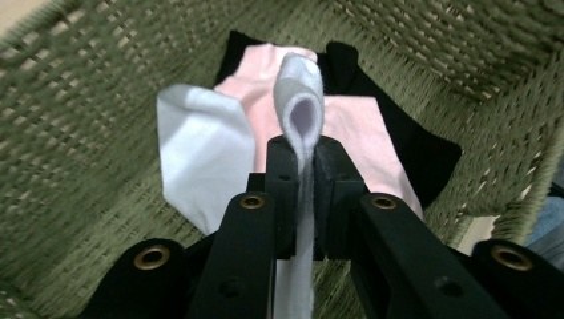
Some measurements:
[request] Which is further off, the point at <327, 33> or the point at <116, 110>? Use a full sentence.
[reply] Depth comparison of the point at <327, 33> and the point at <116, 110>: the farther is the point at <327, 33>.
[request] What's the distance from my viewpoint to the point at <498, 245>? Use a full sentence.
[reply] The distance from the camera to the point at <498, 245> is 6.4 cm.
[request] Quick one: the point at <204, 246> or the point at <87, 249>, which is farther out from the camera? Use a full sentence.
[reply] Of the point at <87, 249> and the point at <204, 246>, the one farther from the camera is the point at <87, 249>.
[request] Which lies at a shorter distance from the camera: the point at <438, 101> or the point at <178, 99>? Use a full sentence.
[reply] Of the two, the point at <438, 101> and the point at <178, 99>, the one nearest the camera is the point at <178, 99>.
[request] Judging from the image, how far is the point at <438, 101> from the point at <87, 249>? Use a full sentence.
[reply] As the crow flies, the point at <438, 101> to the point at <87, 249> is 33.7 cm.
